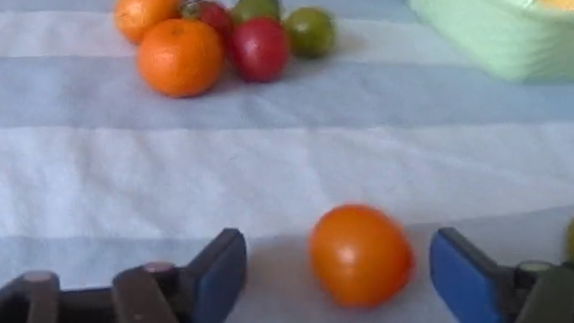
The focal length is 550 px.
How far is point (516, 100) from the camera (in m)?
0.295
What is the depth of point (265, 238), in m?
0.179
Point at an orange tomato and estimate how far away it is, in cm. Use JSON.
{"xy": [358, 255], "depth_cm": 14.7}
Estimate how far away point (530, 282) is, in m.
0.105
